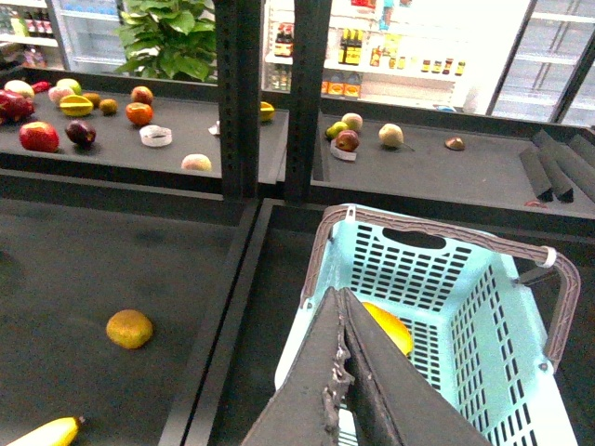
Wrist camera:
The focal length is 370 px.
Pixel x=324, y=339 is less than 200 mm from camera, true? Yes
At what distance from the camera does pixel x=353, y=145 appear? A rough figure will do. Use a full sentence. Seen from the camera, pixel x=353, y=145 lies at a depth of 1234 mm.
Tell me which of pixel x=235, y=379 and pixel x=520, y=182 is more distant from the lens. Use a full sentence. Of pixel x=235, y=379 and pixel x=520, y=182, the one sitting further away is pixel x=520, y=182.
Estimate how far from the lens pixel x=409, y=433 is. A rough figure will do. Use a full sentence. From the viewpoint of this photo, pixel x=409, y=433 is 58 mm away.
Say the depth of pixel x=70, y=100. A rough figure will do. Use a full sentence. The distance between the lens and pixel x=70, y=100 is 1317 mm.
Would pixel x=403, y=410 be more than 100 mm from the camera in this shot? No
